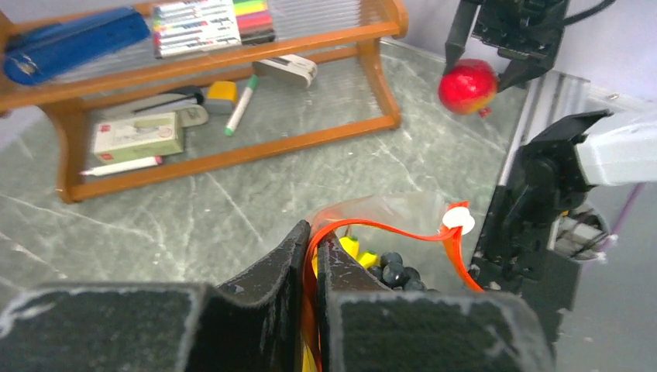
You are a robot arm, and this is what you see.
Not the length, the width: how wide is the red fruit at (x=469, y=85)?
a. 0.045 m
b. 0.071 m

b

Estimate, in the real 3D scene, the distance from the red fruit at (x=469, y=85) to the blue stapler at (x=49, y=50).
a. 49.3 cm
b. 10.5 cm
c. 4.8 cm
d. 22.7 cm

a

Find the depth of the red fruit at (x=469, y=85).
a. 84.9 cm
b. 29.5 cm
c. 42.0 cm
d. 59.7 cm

c

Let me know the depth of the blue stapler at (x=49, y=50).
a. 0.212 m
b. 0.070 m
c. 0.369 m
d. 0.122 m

c

